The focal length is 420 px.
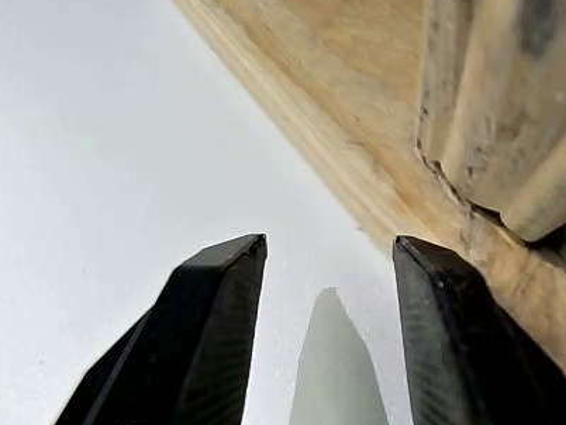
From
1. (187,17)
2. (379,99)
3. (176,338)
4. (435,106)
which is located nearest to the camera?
(176,338)

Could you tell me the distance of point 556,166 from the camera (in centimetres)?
7.2

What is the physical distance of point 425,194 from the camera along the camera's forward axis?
113 millimetres

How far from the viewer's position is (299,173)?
15.1 cm

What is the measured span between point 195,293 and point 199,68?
14.3cm

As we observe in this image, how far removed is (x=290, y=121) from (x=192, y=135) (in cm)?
4.3

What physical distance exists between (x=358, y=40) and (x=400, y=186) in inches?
2.49

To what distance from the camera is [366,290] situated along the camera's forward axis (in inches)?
4.81

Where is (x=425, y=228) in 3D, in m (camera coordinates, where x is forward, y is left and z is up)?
(0.110, -0.038, -0.004)

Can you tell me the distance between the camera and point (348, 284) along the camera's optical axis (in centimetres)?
12.4

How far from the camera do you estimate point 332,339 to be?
11.7 centimetres

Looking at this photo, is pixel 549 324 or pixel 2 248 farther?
pixel 2 248

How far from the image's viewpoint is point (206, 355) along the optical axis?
66 millimetres

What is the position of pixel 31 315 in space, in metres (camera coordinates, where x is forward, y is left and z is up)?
(0.143, 0.077, -0.032)

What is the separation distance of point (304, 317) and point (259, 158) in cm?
6.4

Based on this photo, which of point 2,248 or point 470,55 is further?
point 2,248

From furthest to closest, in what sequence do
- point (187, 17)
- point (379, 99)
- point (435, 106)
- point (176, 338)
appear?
point (187, 17), point (379, 99), point (435, 106), point (176, 338)

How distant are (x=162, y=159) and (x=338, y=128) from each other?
0.235ft

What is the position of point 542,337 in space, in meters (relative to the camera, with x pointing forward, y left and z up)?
(0.085, -0.056, -0.027)

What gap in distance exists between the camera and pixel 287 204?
0.145m

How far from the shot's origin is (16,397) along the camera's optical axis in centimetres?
13.0

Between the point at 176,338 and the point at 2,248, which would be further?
the point at 2,248

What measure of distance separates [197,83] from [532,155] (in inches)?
5.71
